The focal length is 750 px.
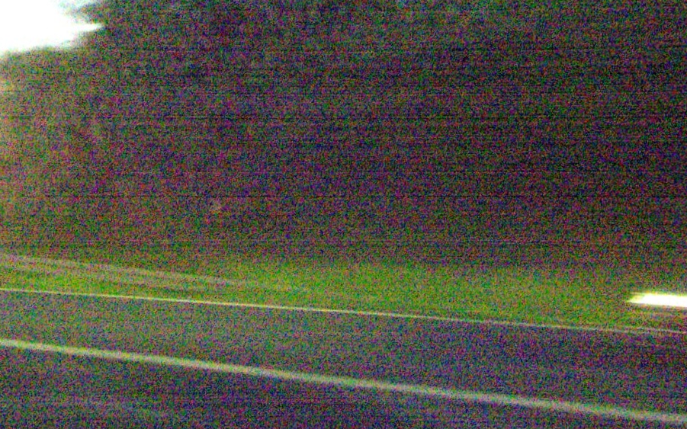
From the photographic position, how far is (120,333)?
8.97 meters

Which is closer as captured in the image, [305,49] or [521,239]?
[521,239]

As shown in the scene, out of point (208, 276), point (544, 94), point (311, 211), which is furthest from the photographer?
point (311, 211)

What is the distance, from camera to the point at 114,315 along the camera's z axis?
1087 cm

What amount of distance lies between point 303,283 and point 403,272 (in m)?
2.31

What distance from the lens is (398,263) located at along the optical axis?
601 inches

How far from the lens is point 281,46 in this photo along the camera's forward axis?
20.9 metres

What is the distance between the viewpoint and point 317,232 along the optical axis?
698 inches

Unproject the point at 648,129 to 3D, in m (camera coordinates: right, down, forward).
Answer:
(6.29, -1.69, 15.60)

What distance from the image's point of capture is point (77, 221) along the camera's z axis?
20.8m

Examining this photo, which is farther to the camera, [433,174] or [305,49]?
[305,49]

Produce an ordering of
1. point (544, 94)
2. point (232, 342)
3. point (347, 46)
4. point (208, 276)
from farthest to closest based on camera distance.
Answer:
point (347, 46) > point (544, 94) > point (208, 276) > point (232, 342)

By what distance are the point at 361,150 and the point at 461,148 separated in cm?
289

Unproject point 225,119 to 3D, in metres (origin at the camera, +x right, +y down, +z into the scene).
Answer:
(-3.28, -2.54, 20.57)

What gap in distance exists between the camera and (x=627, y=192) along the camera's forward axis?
16110 millimetres

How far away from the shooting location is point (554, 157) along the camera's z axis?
16390 mm

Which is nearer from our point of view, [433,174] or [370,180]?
[433,174]

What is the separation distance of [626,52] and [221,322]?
10911mm

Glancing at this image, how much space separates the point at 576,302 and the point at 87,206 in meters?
14.8

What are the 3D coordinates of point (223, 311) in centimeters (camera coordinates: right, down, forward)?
(-188, 144, 1156)

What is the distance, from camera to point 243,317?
10.9 m

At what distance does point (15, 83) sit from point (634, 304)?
20.7m

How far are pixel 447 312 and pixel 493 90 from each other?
26.4ft
